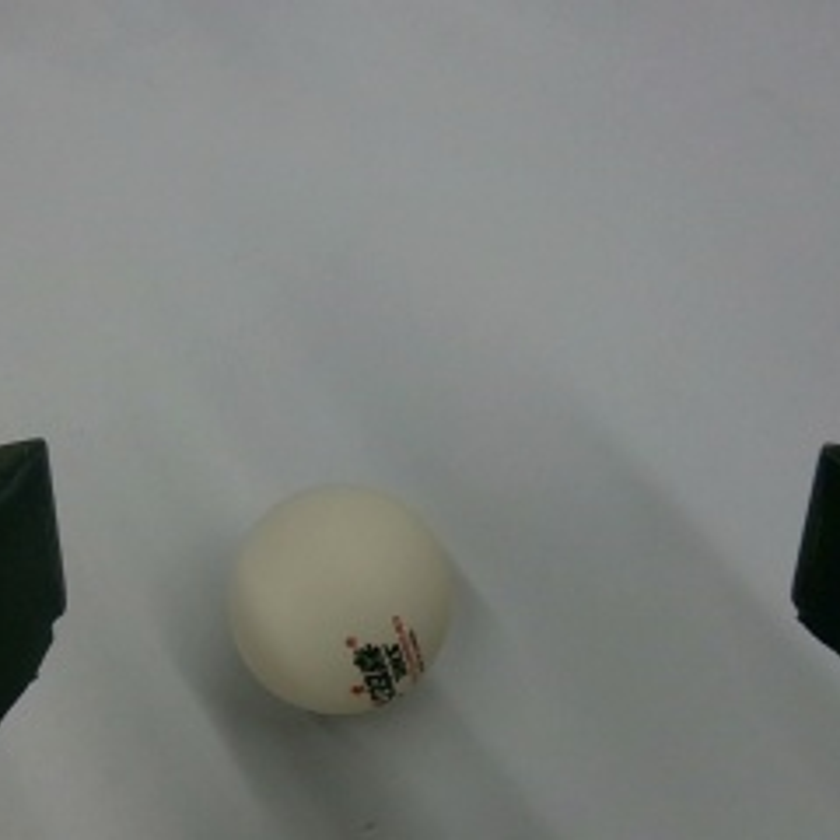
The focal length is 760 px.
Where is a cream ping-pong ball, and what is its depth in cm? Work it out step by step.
Pixel: (341, 586)
Edges: (339, 488), (339, 712)
Size in pixels = 712 - 488 = 224 px
Physical size ≈ 3.6 cm
Distance = focal length · physical size / size in pixels = 760 · 3.6 / 224 = 12.2 cm
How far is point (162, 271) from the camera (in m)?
0.19
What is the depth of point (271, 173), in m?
0.21
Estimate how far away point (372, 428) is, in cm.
17.3
